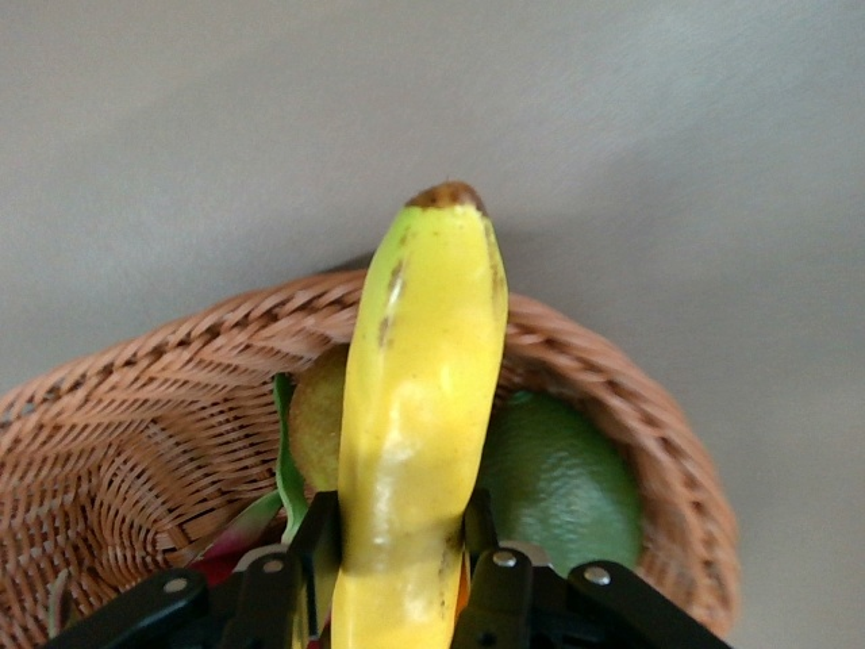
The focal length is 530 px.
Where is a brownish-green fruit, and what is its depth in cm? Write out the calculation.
Position in the image: (316, 402)
Opposite edges: (309, 486), (321, 354)
Size in the image = sqrt((321 - 309)^2 + (486 - 354)^2) = 133 px
Physical size ≈ 5.3 cm
Depth = focal length * physical size / size in the image = 530 * 5.3 / 133 = 21.1 cm
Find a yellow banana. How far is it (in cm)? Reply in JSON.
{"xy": [427, 341], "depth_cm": 11.8}
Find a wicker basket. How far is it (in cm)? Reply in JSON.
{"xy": [137, 446], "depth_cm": 26.6}
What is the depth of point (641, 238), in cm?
21.8
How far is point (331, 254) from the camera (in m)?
0.235
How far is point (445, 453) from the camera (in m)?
0.129
